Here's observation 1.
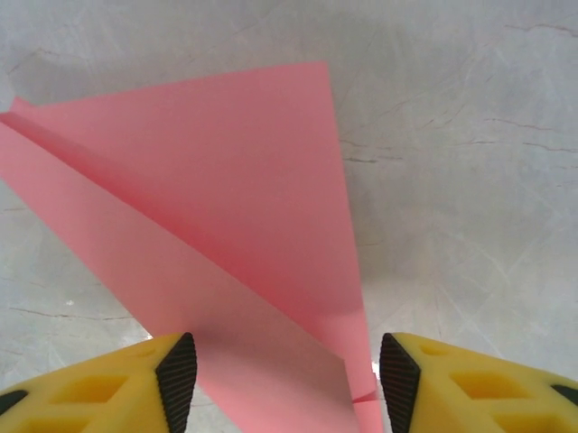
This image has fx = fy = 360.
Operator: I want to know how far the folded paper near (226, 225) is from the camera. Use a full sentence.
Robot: The depth at the folded paper near (226, 225) is 10.2 centimeters.
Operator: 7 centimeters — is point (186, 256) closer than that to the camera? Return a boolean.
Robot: false
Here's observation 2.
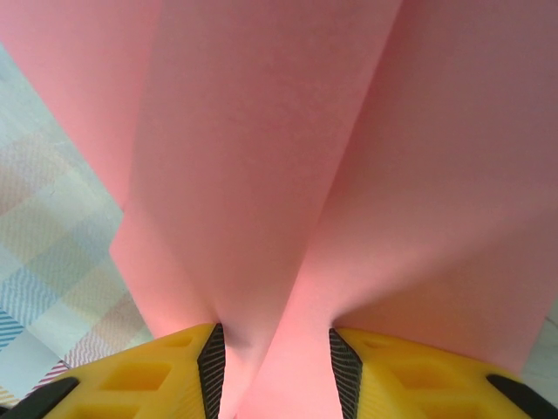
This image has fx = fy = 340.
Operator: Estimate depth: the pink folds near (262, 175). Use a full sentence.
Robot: Seen from the camera, the pink folds near (262, 175) lie at a depth of 6.3 centimeters.
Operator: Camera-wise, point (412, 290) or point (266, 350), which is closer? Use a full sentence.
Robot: Of point (266, 350) and point (412, 290), the one nearer the lens is point (412, 290).
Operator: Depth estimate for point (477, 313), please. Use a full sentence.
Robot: The distance from the camera to point (477, 313) is 6.1 centimeters.
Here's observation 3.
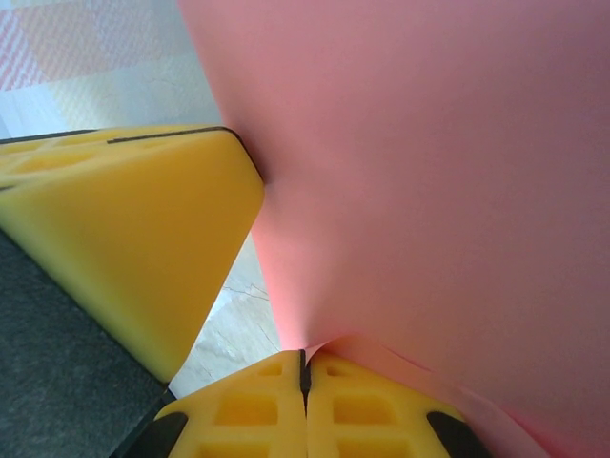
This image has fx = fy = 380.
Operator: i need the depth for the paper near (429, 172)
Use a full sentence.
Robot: The z-distance from the camera to the paper near (429, 172) is 4.7 centimeters.
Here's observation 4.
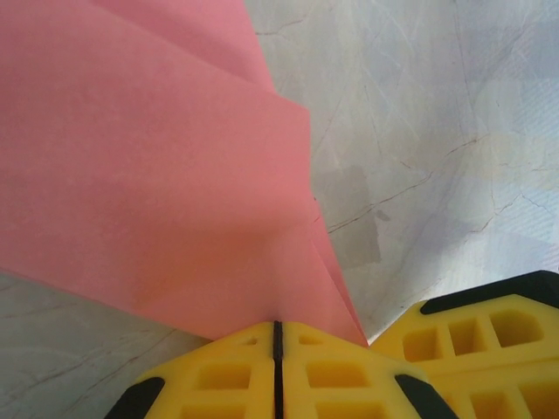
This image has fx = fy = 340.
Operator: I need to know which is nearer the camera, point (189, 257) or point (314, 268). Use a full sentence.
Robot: Measured from the camera, the closer of point (189, 257) and point (314, 268) is point (189, 257).
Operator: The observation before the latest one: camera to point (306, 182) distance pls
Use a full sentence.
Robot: The distance between the lens and point (306, 182) is 6.6 centimeters.
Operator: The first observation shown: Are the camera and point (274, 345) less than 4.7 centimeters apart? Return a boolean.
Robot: false
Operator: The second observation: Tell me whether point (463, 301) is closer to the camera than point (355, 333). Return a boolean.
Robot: true
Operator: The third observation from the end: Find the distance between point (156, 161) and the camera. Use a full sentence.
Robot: The distance from the camera to point (156, 161) comes out to 7.2 centimeters.
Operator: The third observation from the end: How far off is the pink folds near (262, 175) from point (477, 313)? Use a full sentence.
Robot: Point (477, 313) and the pink folds near (262, 175) sit about 4.6 centimeters from each other.
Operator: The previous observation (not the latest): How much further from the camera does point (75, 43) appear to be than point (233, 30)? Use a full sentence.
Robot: The front-to-back separation from point (233, 30) back to point (75, 43) is 6.3 centimeters.
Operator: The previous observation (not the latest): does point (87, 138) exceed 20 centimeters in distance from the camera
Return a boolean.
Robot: false
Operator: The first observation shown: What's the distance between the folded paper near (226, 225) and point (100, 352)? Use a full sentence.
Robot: The distance from the folded paper near (226, 225) to point (100, 352) is 6.0 centimeters.
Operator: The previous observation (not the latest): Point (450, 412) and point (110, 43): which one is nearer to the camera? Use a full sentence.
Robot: Comparing point (450, 412) and point (110, 43), the smaller distance from the camera belongs to point (450, 412).
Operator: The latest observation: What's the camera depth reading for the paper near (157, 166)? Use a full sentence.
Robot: The distance between the lens and the paper near (157, 166) is 6.0 centimeters.
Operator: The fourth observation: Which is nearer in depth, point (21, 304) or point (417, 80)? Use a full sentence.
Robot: Measured from the camera, the closer of point (21, 304) and point (417, 80) is point (21, 304).
